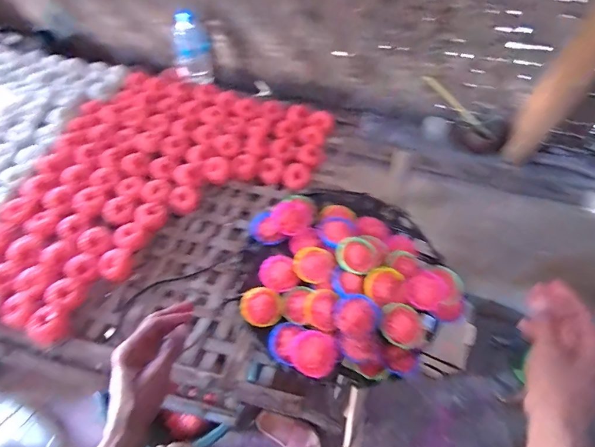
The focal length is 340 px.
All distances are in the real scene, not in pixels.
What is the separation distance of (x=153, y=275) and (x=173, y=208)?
12.9 centimetres

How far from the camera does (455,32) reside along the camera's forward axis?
72.5 cm

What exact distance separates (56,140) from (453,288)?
2.581 ft

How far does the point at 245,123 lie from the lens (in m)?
0.728

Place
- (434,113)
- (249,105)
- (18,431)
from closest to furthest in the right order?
(249,105) < (434,113) < (18,431)

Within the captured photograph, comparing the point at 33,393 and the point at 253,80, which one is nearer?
the point at 253,80

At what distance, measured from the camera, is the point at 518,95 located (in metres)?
0.803

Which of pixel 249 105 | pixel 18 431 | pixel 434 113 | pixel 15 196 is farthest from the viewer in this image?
pixel 18 431

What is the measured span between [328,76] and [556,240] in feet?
2.757

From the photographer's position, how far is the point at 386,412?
1.247m

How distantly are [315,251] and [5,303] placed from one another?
483 mm

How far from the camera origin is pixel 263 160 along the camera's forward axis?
0.679 metres

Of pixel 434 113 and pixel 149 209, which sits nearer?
pixel 149 209

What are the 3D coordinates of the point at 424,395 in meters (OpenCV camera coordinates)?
(0.477, 0.650, 1.295)

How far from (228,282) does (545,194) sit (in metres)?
0.893

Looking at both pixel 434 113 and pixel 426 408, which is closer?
pixel 434 113

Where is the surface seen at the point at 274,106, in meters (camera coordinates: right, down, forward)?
(-0.052, -0.260, 0.763)

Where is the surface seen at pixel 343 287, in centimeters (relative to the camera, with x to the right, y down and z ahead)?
(7.2, 9.9, 53.0)

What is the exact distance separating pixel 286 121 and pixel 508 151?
572 millimetres

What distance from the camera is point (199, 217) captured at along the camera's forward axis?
0.634 m

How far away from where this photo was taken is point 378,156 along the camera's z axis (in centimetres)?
98.1

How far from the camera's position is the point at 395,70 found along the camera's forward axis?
83.4 cm

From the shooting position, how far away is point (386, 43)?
30.94 inches
